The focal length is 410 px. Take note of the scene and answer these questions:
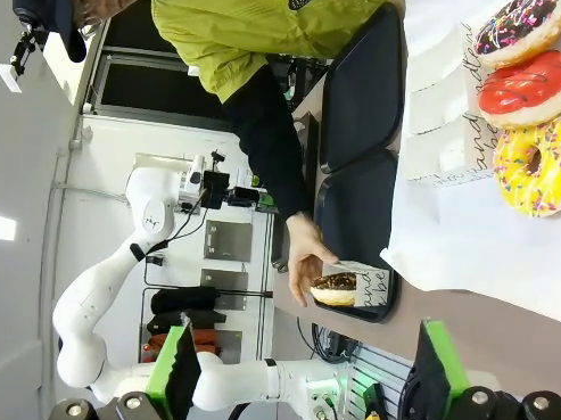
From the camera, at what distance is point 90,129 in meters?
3.824

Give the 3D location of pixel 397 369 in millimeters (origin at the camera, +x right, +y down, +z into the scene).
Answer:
(236, 323, 770)

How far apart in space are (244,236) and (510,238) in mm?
3649

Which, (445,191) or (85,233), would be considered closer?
(445,191)

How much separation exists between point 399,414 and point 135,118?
3927mm

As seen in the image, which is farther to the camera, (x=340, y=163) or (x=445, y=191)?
(x=340, y=163)

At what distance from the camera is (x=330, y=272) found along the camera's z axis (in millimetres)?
655

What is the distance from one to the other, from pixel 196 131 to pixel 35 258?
2.008 metres

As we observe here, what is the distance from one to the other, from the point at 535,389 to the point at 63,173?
4.046 metres

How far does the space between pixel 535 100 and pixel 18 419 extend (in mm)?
3510

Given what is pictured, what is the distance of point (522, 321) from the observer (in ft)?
1.056

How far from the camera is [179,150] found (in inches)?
157.83

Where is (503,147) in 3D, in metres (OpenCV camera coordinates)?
(0.192, -0.055, 0.317)

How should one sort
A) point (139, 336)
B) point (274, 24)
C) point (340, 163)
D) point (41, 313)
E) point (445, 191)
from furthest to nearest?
point (139, 336), point (41, 313), point (340, 163), point (274, 24), point (445, 191)

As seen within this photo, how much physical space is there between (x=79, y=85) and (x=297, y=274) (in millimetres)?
3938

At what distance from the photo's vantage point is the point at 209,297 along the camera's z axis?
365.3cm

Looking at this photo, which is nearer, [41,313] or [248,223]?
[41,313]

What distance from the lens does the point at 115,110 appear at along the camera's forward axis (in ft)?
12.958

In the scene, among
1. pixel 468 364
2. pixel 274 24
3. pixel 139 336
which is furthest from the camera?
pixel 139 336

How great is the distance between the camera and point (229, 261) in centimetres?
385.7

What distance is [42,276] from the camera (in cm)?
317.2

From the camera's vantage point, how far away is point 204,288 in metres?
3.688

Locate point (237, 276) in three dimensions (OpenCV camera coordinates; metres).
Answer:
(-0.406, 0.616, 3.807)
